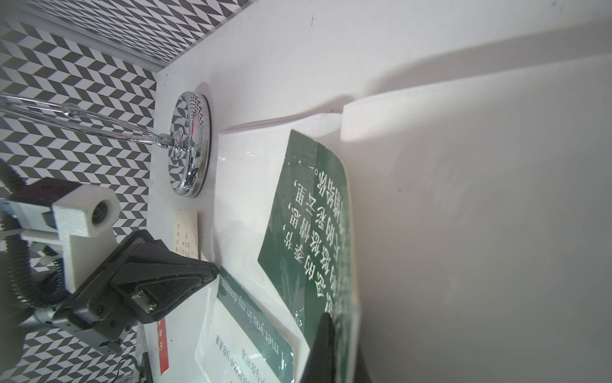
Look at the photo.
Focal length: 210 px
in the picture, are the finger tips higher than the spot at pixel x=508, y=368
Yes.

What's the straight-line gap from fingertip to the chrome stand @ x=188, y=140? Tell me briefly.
Approximately 31.3cm.

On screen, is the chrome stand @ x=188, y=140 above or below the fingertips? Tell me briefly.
In the shot, the chrome stand @ x=188, y=140 is above the fingertips.

